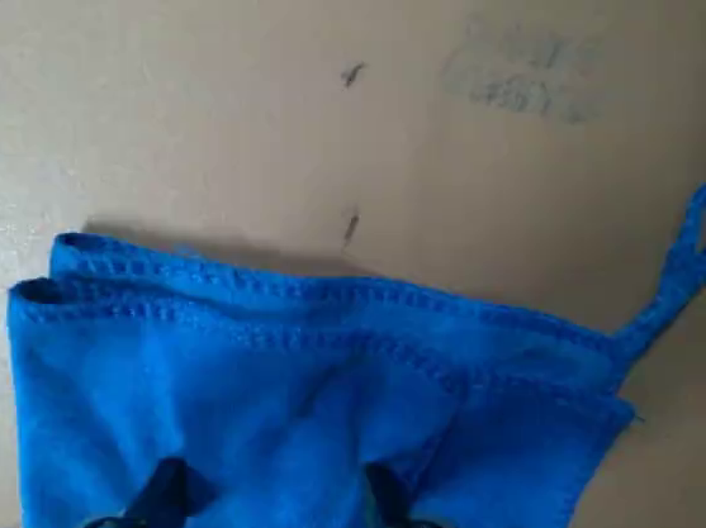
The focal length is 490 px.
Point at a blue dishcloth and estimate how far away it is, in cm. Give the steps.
Location: (282, 383)
Edge pixels: (19, 433), (615, 390)
Apparent span = √((615 − 19)² + (433 − 390)²) = 598 px
Physical span ≈ 16.9 cm
Depth = focal length × physical span ÷ apparent span = 490 × 16.9 ÷ 598 = 13.8 cm
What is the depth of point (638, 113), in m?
0.116
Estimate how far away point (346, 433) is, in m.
0.138
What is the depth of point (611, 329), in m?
0.136
